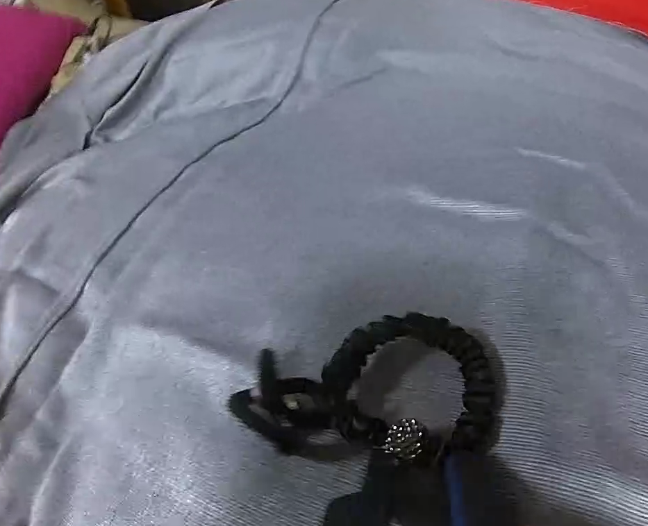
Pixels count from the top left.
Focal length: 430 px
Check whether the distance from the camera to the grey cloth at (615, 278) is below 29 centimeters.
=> Yes
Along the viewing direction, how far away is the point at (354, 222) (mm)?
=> About 211 millimeters from the camera.
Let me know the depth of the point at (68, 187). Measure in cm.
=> That's 39.4 centimeters.
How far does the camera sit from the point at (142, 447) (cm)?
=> About 15.3 centimeters.
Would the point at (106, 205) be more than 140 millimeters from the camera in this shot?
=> Yes
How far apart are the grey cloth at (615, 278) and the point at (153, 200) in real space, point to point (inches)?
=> My estimate is 11.7 inches.
